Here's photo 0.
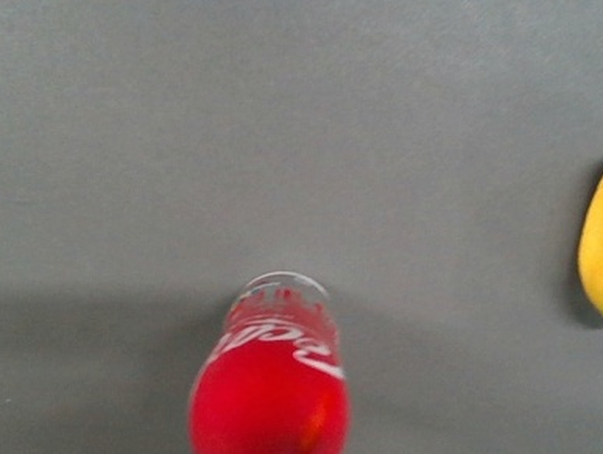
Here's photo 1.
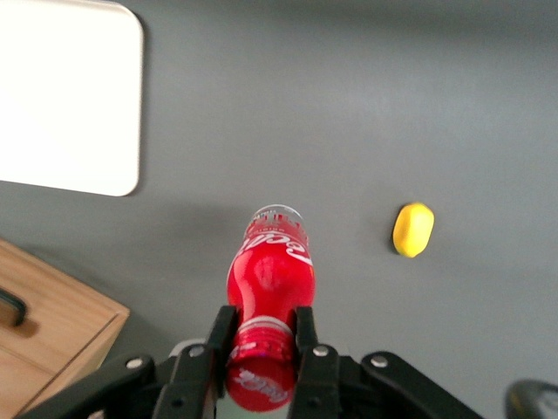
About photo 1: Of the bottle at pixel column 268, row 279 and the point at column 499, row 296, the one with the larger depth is the point at column 499, row 296.
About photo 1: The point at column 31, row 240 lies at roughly 539 mm from the camera.
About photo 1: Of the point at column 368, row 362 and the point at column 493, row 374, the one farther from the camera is the point at column 493, row 374.
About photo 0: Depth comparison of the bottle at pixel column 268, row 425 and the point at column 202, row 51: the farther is the point at column 202, row 51.
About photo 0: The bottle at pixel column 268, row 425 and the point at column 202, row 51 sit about 189 mm from each other.
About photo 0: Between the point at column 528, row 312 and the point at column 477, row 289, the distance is 29 mm.
